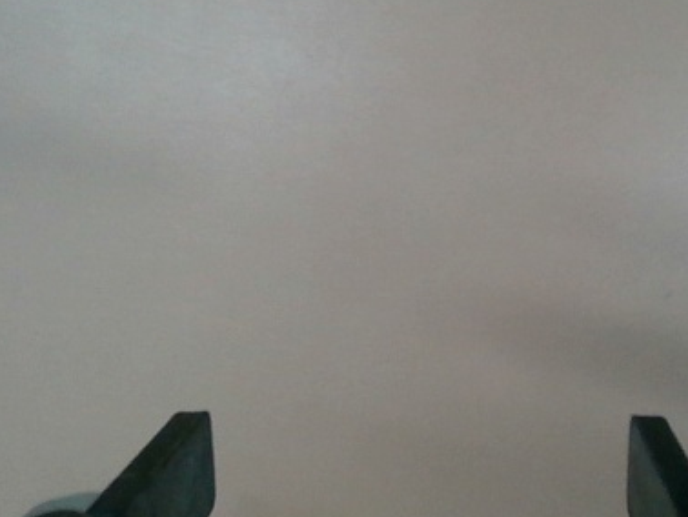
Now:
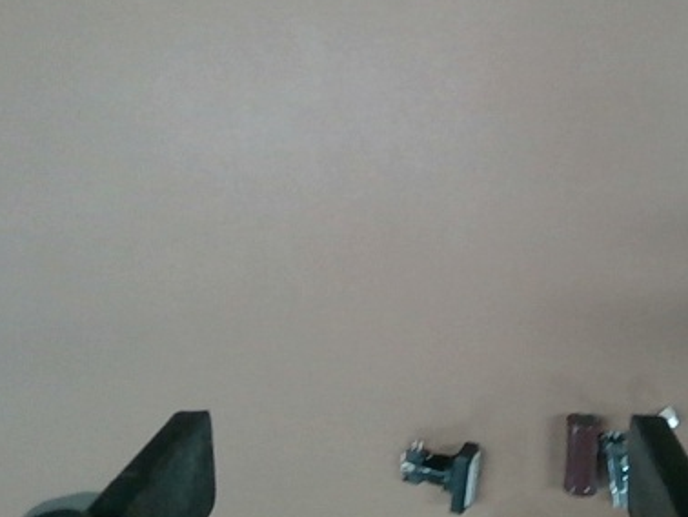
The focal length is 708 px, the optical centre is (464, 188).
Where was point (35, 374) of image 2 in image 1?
out of view
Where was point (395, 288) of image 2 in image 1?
[98, 350]
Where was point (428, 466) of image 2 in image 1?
out of view
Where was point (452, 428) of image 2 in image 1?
out of view
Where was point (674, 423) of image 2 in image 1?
out of view
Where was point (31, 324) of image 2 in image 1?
out of view
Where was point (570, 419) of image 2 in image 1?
out of view
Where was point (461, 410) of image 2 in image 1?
hidden
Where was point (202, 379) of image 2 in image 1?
out of view
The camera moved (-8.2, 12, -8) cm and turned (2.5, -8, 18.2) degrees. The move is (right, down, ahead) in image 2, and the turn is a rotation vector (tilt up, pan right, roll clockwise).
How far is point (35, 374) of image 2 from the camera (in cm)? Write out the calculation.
Same point in image 1: out of view, so can't triangulate
Depth by eye ≈ 65.2 cm
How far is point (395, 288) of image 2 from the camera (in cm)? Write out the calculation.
Same point in image 1: (98, 350)
Lens distortion: small
Corrected for the turn = (98, 350) rotated by (-2.5, 8, -18.2) degrees = (279, 460)
Disparity in y = 460 - 288 = 172 px
Pixels from centre = 460 - 188 = 272 px
Depth = (focal length · move down - pixels from centre · move ahead) / disparity = (708 · 12 - 272 · (-8)) / 172 = (8496 - (-2176)) / 172 = 10672 / 172 = 62.0 cm
